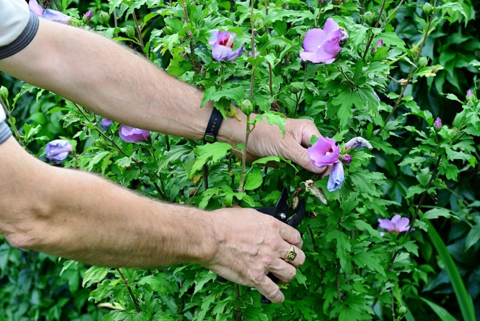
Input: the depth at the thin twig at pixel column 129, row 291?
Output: 135.8cm
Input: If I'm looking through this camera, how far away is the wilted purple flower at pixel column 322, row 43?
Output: 119.4cm
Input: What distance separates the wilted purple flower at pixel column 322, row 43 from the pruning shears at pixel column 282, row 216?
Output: 26.5cm
